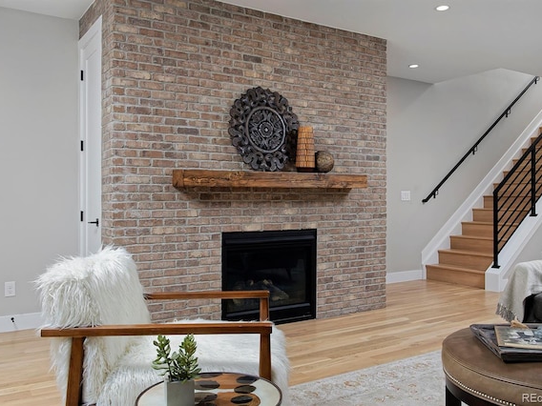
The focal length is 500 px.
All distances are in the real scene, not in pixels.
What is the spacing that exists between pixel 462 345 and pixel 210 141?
2569 mm

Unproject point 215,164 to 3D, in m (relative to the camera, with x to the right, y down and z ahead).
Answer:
(-0.45, -0.31, 4.04)

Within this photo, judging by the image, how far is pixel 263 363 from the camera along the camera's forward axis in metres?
1.97

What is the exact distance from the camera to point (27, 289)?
4302 millimetres

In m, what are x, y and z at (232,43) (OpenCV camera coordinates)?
(-0.32, -1.31, 4.12)

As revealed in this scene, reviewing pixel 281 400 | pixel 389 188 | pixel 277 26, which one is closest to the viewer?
pixel 281 400

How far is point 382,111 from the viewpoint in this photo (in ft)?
16.5

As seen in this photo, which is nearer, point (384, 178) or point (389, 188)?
point (384, 178)

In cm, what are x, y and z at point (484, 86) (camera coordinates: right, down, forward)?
(318, -174, 742)

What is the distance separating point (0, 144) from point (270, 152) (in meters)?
2.24

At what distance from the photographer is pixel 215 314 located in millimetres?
4086

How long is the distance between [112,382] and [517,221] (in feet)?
21.1

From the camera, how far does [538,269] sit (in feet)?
11.4

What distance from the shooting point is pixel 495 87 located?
24.8 ft

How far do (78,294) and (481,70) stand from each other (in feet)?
18.8

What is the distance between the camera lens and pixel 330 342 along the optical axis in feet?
12.5

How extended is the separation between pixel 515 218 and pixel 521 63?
1.96 metres

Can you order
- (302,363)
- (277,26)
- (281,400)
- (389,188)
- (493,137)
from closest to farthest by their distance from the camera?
(281,400)
(302,363)
(277,26)
(389,188)
(493,137)

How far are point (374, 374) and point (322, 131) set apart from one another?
90.5 inches

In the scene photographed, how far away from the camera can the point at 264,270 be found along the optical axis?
4.41m

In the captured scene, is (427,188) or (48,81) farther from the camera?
(427,188)

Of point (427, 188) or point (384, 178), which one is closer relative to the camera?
point (384, 178)

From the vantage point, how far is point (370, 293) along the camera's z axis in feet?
16.3
